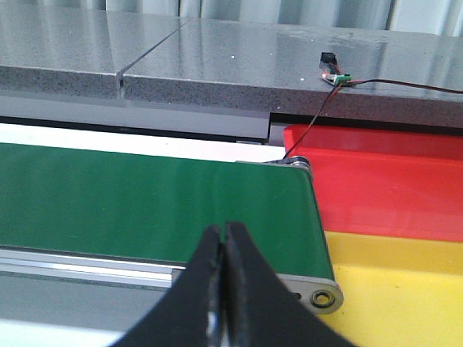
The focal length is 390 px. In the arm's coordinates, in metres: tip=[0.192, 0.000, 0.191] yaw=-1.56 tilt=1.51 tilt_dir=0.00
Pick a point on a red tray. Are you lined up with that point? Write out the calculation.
Red tray: at (384, 182)
Going straight down, the gripper lands: below the picture
Offset right in the picture ≈ 0.213 m
Offset up in the picture ≈ 0.357 m
Picture right, in the arm's axes = (cos(yaw), sin(yaw)) = (cos(-1.56), sin(-1.56)) = (0.011, -1.000)
Picture up, in the arm's axes = (-sin(yaw), cos(yaw)) = (1.000, 0.011)
Move = offset right × picture right + offset up × picture up = 0.213 × (0.011, -1.000) + 0.357 × (1.000, 0.011) = (0.359, -0.209) m
Target = tip + move = (0.192, 0.000) + (0.359, -0.209) = (0.551, -0.209) m
Distance to move = √(0.359² + (-0.209)²) = 0.415 m
Lined up (within 0.02 m)? 0.415 ≥ 0.02, so no
